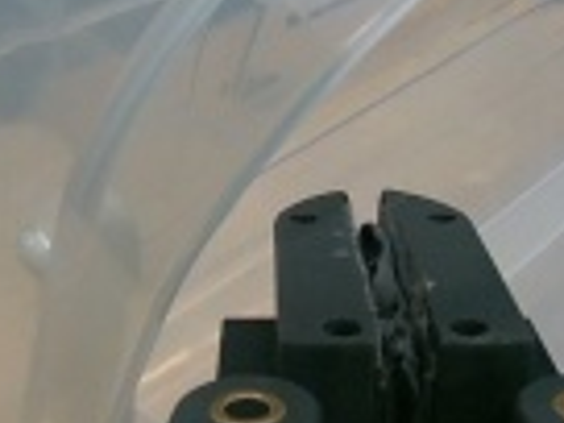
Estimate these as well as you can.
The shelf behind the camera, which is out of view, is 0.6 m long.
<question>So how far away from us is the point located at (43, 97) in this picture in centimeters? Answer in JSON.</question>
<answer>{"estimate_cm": 11.1}</answer>
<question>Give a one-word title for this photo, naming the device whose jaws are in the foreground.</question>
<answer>Gripper</answer>
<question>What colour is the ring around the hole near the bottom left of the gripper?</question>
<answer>The ring is a brassy gold colour.</answer>
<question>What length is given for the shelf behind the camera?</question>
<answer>0.6 m</answer>
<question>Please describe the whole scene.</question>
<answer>A two-fingered gripper reaches in from the bottom of the view, to the right of centre. Clear, see-through plastic with a curved edge fills much of the left side. Behind it is a pale brown surface, and a pale strip runs along the right side.</answer>
